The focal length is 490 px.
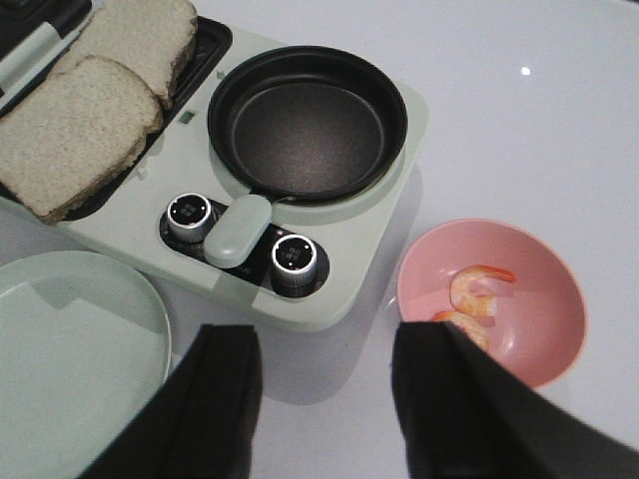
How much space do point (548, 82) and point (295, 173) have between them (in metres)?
0.334

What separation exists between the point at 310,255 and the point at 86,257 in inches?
7.42

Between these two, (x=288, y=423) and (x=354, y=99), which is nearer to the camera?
(x=288, y=423)

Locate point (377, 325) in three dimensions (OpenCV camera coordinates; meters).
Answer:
(0.049, 0.078, 0.395)

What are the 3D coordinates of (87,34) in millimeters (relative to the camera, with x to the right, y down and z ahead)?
(-209, -176, 452)

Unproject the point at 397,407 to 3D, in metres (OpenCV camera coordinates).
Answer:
(0.016, 0.036, 0.099)

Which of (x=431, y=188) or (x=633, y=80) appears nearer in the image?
(x=431, y=188)

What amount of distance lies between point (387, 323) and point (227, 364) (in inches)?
12.17

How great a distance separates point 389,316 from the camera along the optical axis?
1.309 ft

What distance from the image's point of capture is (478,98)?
0.535m

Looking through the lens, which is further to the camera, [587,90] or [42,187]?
[587,90]

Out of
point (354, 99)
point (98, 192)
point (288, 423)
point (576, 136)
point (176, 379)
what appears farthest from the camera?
point (576, 136)

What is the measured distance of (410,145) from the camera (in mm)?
416

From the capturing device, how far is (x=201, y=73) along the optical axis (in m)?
0.455

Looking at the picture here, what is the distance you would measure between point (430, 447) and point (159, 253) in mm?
317

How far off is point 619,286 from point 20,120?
51.1 centimetres

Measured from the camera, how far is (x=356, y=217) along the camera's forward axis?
14.89 inches

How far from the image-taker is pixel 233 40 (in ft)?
1.565

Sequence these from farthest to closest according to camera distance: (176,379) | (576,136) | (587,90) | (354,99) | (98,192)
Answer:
1. (587,90)
2. (576,136)
3. (354,99)
4. (98,192)
5. (176,379)

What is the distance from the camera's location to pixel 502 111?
52.5 cm

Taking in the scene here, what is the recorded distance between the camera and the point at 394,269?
421 mm

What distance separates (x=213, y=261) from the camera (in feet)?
1.022

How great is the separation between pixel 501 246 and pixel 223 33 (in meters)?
0.327
